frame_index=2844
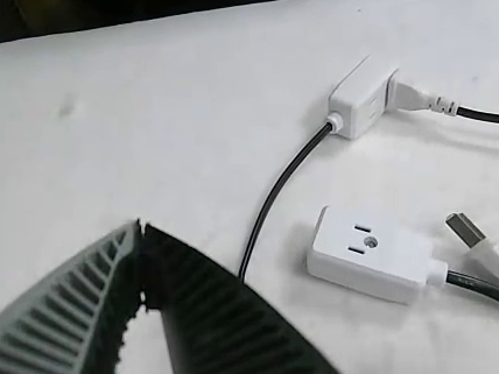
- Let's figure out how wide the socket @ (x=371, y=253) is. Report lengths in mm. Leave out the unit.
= 34
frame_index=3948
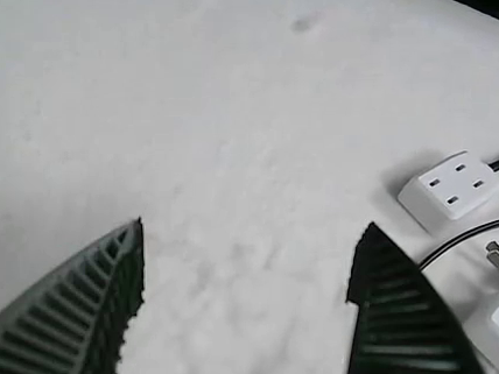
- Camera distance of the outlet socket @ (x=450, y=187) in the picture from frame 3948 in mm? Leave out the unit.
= 270
